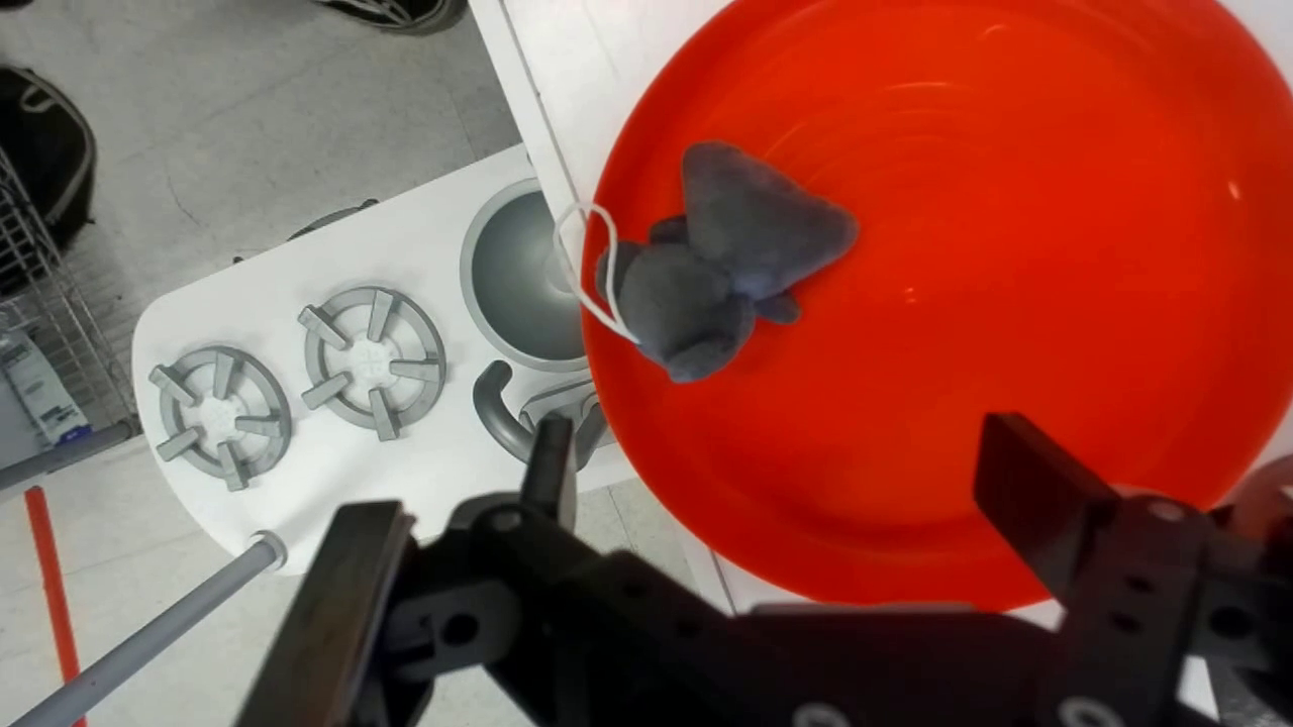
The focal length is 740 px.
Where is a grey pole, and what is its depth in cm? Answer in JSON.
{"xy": [145, 647], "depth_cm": 58.0}
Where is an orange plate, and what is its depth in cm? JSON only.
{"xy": [1043, 137], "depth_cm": 19.6}
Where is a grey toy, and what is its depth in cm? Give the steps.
Pixel: (761, 233)
Opposite edges: (652, 360), (784, 176)
Size in the image = √((784 − 652)² + (360 − 176)²) = 226 px
Physical size ≈ 6.0 cm
Depth = focal length × physical size ÷ size in the image = 740 × 6.0 ÷ 226 = 19.6 cm
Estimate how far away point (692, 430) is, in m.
0.23
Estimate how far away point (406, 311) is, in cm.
64.2
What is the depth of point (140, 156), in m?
1.12
